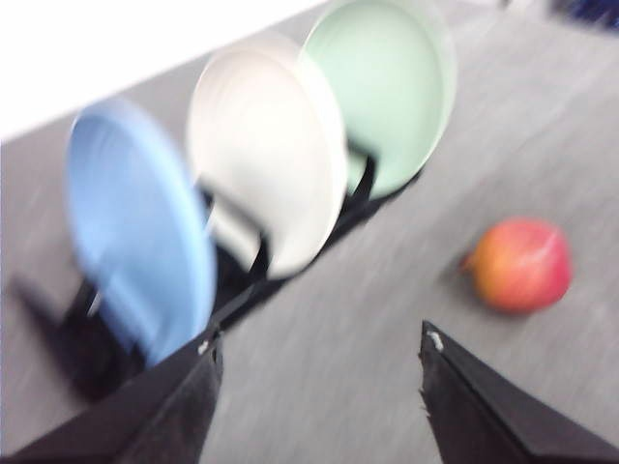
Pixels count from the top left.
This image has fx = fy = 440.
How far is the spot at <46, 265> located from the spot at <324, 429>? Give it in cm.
Best guess: 33.9 centimeters.
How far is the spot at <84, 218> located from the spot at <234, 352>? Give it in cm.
Best guess: 18.5 centimeters.
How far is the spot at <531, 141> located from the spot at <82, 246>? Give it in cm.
Best guess: 54.6 centimeters.
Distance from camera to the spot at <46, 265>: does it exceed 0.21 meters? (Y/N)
Y
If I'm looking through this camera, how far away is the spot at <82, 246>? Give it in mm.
406 millimeters from the camera.
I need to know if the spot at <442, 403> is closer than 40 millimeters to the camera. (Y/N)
N
